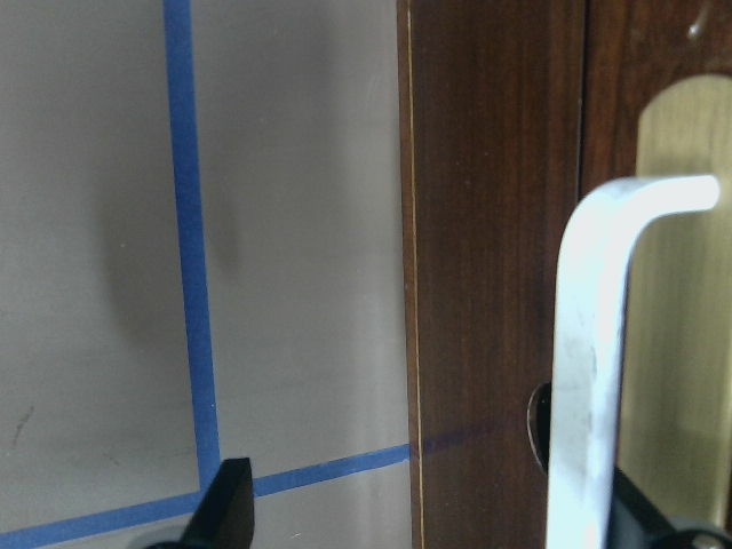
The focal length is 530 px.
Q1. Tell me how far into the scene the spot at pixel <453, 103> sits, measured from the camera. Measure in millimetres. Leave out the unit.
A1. 213

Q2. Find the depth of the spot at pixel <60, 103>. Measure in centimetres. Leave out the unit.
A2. 19.9

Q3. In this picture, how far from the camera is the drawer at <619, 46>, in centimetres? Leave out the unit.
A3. 14.5

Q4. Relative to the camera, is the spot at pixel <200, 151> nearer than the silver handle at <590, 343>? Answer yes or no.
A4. No.

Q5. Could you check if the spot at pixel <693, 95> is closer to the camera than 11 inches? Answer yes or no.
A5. Yes.

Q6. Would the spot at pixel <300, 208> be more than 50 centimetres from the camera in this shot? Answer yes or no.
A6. No.

